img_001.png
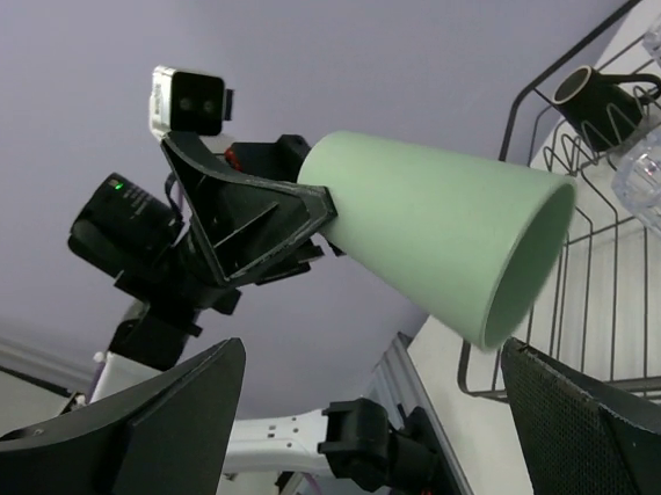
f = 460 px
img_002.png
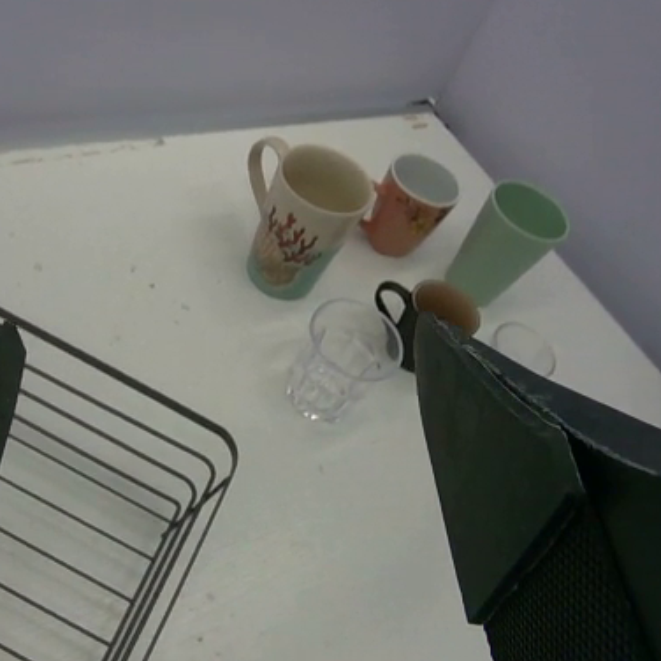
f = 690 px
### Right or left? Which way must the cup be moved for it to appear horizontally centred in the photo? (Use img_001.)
left

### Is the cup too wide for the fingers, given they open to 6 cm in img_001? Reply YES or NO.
YES

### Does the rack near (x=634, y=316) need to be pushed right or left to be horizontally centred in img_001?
left

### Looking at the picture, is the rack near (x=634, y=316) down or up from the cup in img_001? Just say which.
down

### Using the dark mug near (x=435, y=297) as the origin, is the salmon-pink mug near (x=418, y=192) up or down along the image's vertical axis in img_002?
up

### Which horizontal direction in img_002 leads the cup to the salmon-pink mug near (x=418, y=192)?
right

